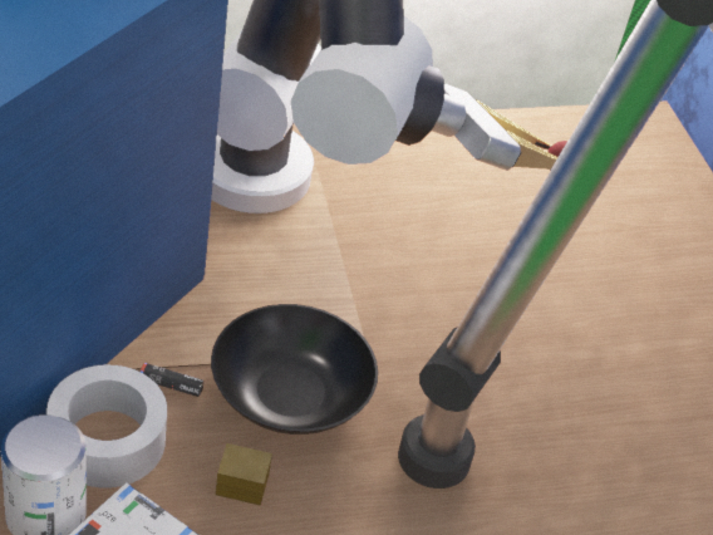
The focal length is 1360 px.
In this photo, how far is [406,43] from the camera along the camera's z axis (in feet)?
4.365

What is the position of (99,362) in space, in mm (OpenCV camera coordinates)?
(-266, 98, 1402)

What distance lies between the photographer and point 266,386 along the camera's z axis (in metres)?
1.422

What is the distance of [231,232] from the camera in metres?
1.586

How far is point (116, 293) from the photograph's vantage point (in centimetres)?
135.9

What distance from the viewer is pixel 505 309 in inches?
46.75

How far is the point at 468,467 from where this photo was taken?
136.6cm

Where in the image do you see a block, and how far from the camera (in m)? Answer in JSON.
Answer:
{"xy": [242, 474], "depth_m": 1.301}

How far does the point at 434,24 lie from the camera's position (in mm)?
1949

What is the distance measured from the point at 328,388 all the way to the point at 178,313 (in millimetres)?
189

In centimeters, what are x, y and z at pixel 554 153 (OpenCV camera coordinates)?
(21.4, -12.3, 147.9)

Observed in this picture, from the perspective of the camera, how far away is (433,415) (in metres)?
1.317

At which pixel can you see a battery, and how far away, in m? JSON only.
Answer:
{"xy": [173, 379], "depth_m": 1.397}
